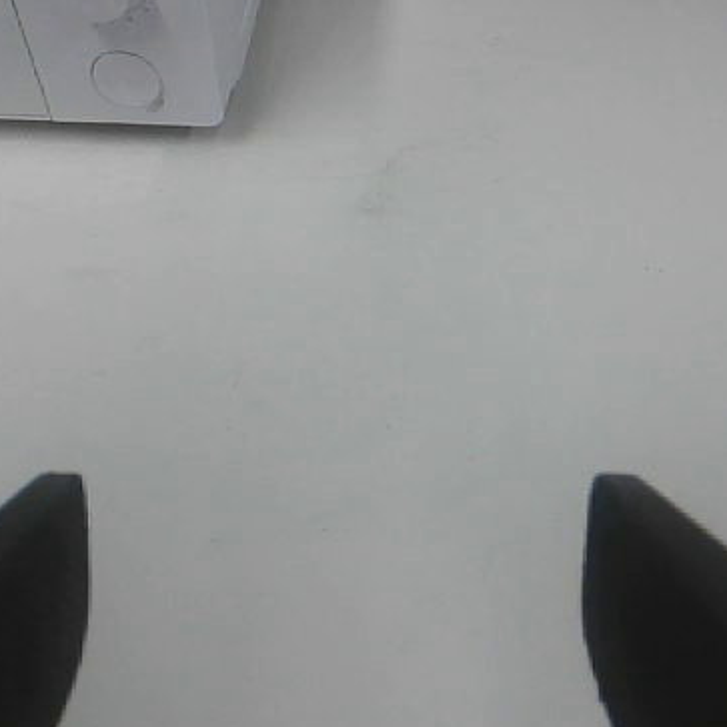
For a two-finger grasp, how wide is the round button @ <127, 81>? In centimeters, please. 3.5cm.
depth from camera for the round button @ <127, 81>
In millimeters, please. 508mm.
